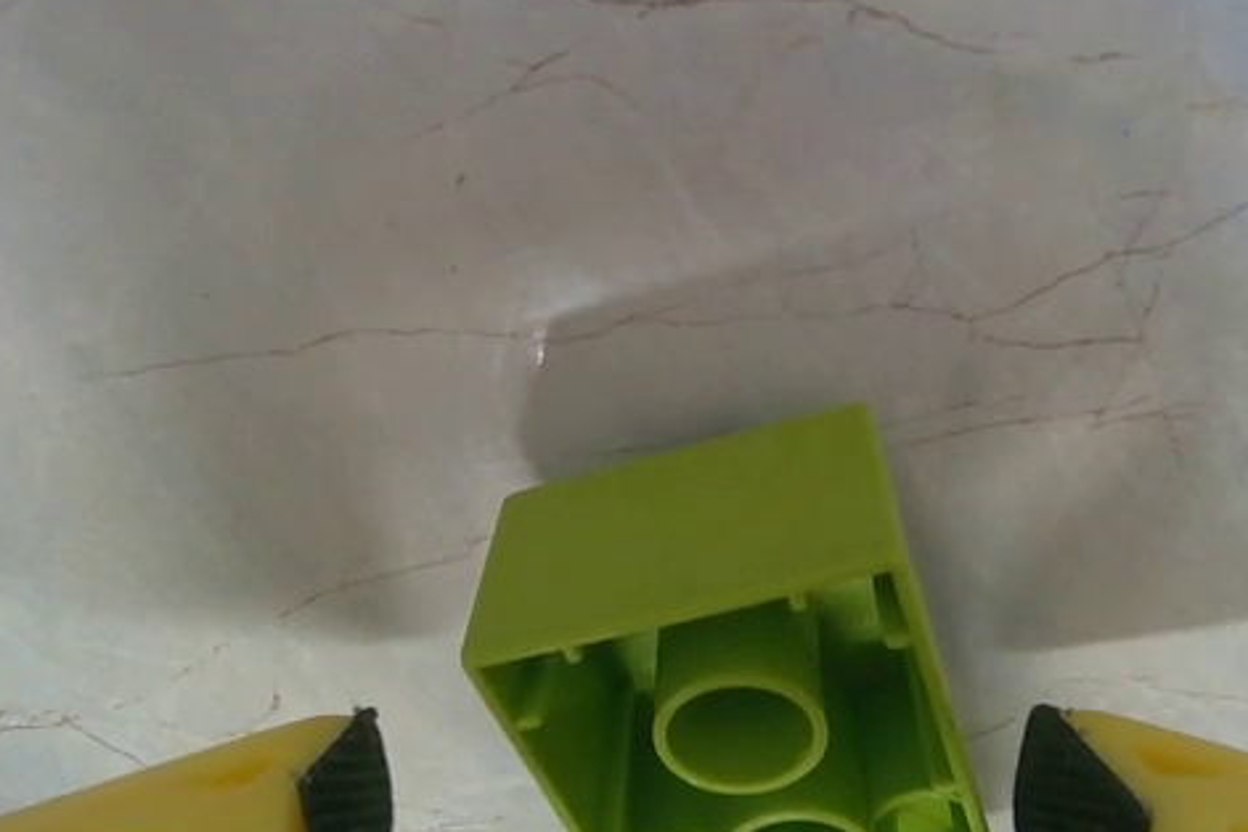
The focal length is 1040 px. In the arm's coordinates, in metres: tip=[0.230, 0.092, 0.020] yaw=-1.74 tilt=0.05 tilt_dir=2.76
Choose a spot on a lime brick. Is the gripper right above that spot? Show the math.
Lime brick: pixel (698, 531)
Where the gripper would land: (701, 767)
Error right in the picture ≈ 0.000 m
Error up in the picture ≈ 0.027 m
Picture right, in the arm's axes = (cos(yaw), sin(yaw)) = (cos(-1.74), sin(-1.74)) = (-0.168, -0.986)
Picture up, in the arm's axes = (-sin(yaw), cos(yaw)) = (0.986, -0.168)
Move = error right · picture right + error up · picture up = 0.000 · (-0.168, -0.986) + 0.027 · (0.986, -0.168) = (0.027, -0.005) m
Target = tip + move = (0.230, 0.092) + (0.027, -0.005) = (0.257, 0.087) m
Length of the move = √(0.027² + (-0.005)²) = 0.027 m
Lined up (within 0.02 m)? 0.027 ≥ 0.02, so no
